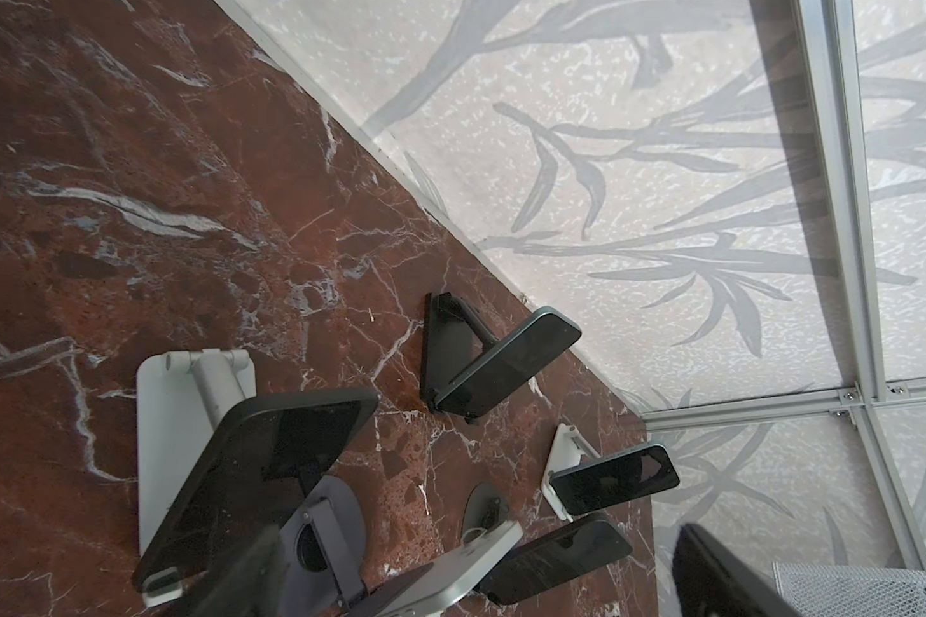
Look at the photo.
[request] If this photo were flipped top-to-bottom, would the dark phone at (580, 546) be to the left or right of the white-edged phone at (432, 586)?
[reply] Right
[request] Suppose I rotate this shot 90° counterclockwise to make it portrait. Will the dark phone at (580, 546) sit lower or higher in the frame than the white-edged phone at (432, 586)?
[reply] Higher
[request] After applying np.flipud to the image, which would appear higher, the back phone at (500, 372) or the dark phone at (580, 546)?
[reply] The dark phone
